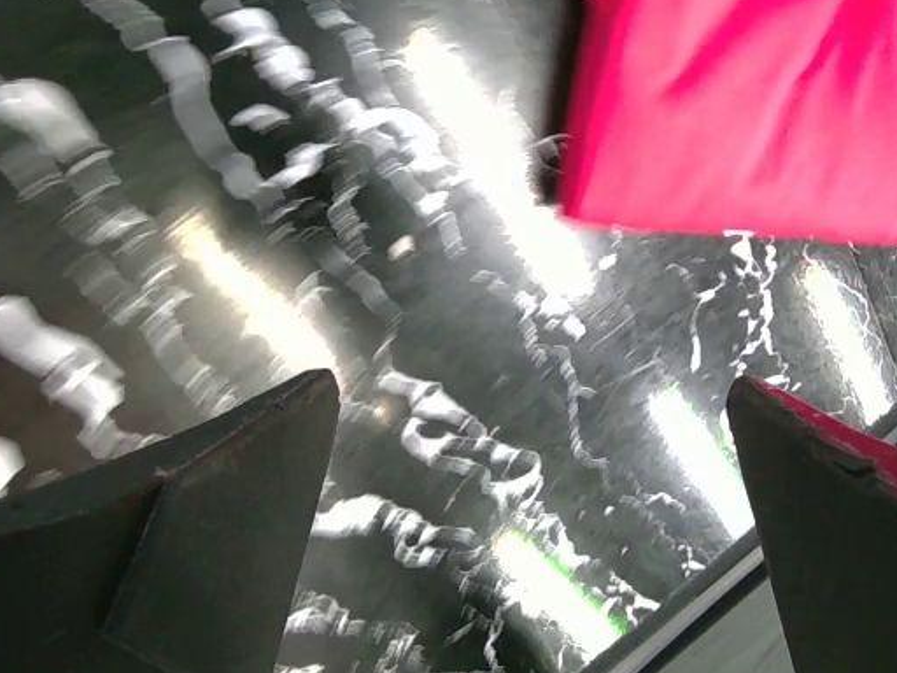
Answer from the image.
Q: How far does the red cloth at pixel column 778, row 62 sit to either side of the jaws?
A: right by 0.090 m
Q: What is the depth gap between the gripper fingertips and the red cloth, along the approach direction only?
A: approx. 0.155 m
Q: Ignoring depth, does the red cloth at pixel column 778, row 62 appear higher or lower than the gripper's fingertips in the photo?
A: higher
